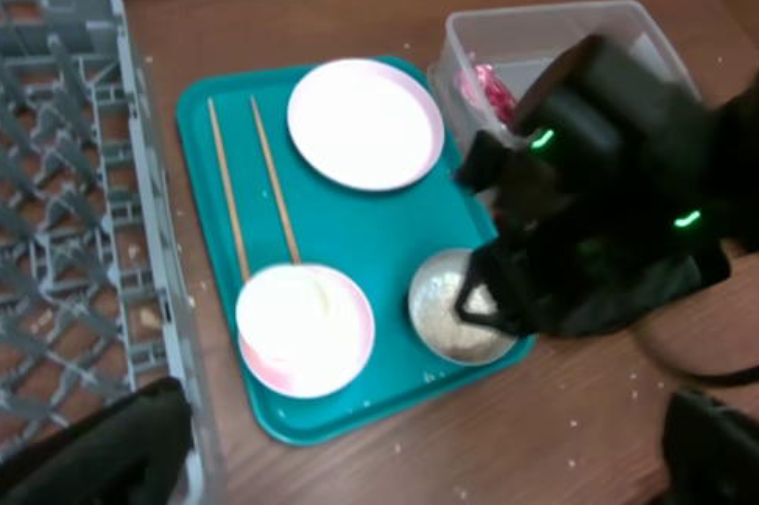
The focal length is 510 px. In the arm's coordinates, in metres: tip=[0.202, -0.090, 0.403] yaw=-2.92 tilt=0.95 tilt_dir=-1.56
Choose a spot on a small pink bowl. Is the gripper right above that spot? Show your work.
Small pink bowl: pixel (314, 385)
Going straight down, the gripper lands at: (295, 459)
Gap right in the picture ≈ 0.006 m
Gap up in the picture ≈ 0.058 m
Picture right, in the arm's axes = (cos(yaw), sin(yaw)) = (cos(-2.92), sin(-2.92)) = (-0.976, -0.220)
Picture up, in the arm's axes = (-sin(yaw), cos(yaw)) = (0.220, -0.976)
Move = gap right * picture right + gap up * picture up = 0.006 * (-0.976, -0.220) + 0.058 * (0.220, -0.976) = (0.007, -0.058) m
Target = tip + move = (0.202, -0.090) + (0.007, -0.058) = (0.209, -0.148) m
Length of the move = sqrt(0.007^2 + (-0.058)^2) = 0.058 m
Lined up (within 0.02 m)? 0.058 >= 0.02, so no
